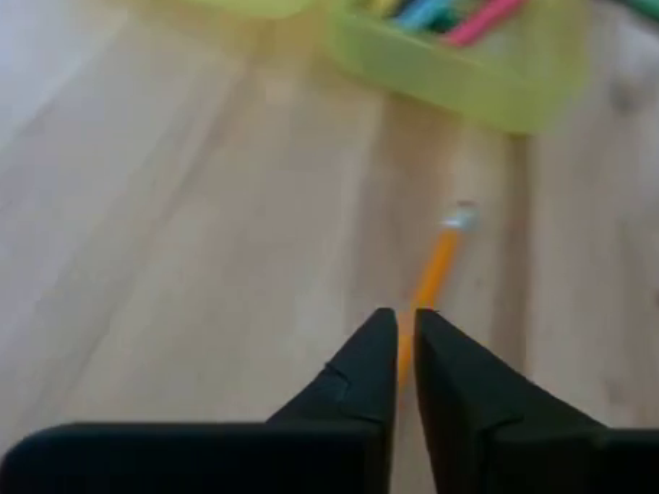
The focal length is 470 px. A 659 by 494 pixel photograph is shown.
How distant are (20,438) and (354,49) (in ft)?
0.697

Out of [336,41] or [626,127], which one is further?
[626,127]

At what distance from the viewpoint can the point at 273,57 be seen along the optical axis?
9.96 inches

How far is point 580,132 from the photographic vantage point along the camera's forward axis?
27.2cm

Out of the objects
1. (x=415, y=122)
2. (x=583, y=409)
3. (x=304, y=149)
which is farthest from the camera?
(x=415, y=122)

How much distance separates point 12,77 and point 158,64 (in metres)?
0.060

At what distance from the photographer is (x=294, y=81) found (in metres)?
0.247

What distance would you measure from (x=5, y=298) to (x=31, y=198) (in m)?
0.041

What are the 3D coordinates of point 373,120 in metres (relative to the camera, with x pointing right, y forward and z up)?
(0.023, 0.243, 0.066)

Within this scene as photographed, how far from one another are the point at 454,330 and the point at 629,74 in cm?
32.8

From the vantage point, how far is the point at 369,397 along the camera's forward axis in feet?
0.212

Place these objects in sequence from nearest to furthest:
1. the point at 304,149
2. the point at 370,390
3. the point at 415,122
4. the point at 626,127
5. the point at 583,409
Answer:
the point at 370,390
the point at 583,409
the point at 304,149
the point at 415,122
the point at 626,127

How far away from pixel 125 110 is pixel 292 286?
4.43 inches

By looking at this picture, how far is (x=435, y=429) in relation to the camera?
0.259 feet

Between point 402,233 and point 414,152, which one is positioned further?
point 414,152

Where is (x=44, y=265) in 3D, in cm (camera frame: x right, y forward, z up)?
(-10.1, 17.4, -0.6)

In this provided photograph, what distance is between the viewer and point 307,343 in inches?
6.93

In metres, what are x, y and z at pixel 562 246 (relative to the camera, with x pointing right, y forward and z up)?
(0.116, 0.223, 0.000)

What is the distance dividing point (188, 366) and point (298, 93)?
0.147 m

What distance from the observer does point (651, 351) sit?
0.659 feet

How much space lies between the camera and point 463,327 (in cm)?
19.0

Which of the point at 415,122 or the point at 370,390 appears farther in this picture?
the point at 415,122

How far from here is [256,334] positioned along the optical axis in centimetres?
17.4
